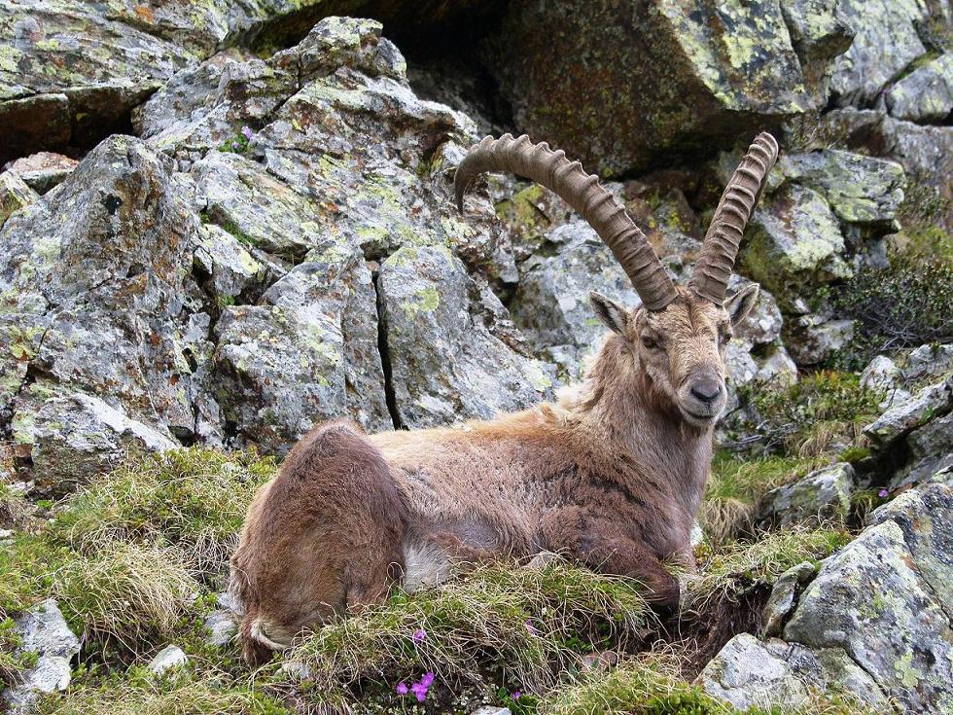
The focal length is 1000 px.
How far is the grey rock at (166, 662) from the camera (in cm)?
660.2
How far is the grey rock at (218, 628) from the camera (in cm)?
723.0
